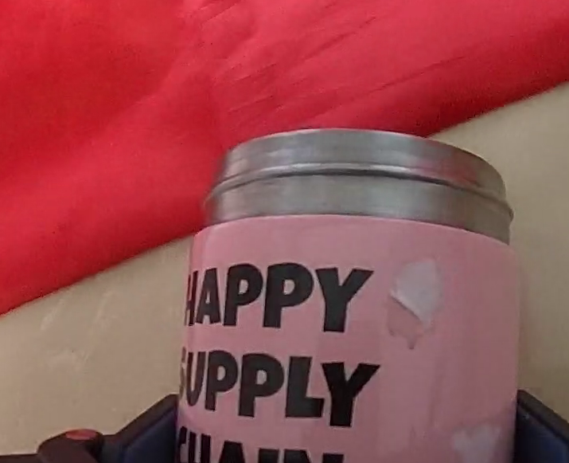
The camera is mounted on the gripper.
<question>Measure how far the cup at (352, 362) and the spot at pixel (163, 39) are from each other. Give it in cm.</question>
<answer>20.6 cm.</answer>
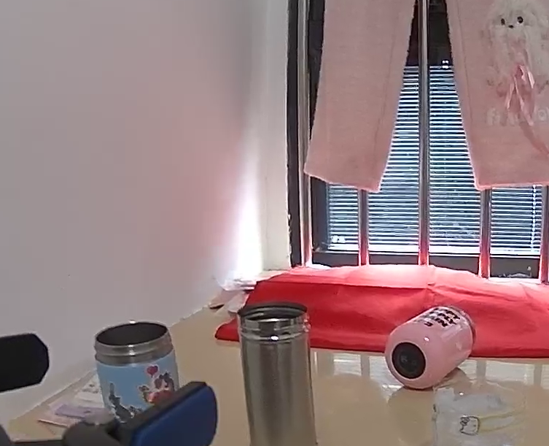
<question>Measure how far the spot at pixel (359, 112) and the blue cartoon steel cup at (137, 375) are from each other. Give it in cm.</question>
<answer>72.2 cm.</answer>
